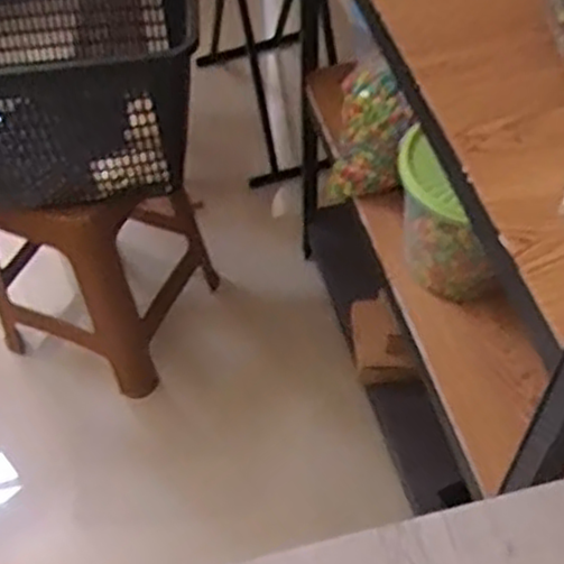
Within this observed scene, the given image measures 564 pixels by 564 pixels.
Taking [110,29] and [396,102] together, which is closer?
[396,102]

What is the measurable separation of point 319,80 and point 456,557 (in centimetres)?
100.7

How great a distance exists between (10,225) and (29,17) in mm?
372

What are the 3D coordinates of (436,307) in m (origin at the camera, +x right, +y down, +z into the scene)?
(0.220, 0.040, 1.160)

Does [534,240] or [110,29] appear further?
[110,29]

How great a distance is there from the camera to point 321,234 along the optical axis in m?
1.847

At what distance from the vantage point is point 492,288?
3.597 ft

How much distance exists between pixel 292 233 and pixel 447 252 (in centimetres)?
129.5

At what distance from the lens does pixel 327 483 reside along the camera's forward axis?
2027 mm

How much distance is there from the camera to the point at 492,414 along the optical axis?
3.614 feet

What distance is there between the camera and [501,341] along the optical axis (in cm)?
111.3

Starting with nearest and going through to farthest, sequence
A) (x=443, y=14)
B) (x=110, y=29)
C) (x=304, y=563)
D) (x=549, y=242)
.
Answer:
(x=304, y=563)
(x=549, y=242)
(x=443, y=14)
(x=110, y=29)

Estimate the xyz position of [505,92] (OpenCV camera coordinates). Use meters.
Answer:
(0.238, -0.199, 0.898)

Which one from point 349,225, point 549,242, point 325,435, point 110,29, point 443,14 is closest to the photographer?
point 549,242

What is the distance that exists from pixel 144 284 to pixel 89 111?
37.6cm

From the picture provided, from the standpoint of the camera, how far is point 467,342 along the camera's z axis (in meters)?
1.138

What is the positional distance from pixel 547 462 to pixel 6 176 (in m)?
0.950

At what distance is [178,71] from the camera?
114.2 centimetres

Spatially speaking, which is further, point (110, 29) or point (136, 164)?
point (110, 29)

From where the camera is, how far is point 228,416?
1.991m

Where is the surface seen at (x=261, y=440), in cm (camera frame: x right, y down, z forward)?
(-5.2, 40.6, 201.5)

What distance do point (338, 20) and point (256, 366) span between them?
2.589ft

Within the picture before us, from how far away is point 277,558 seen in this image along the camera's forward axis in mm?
680
